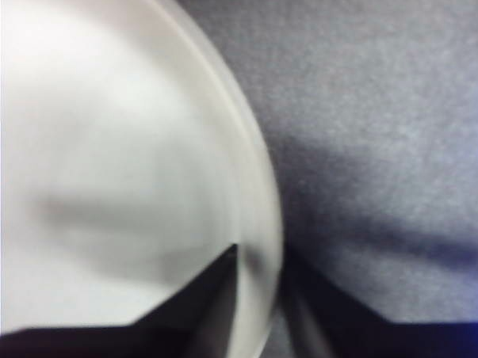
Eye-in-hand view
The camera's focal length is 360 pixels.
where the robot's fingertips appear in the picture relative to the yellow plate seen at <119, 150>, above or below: below
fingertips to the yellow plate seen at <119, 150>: 2.7in
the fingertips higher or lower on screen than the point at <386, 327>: higher
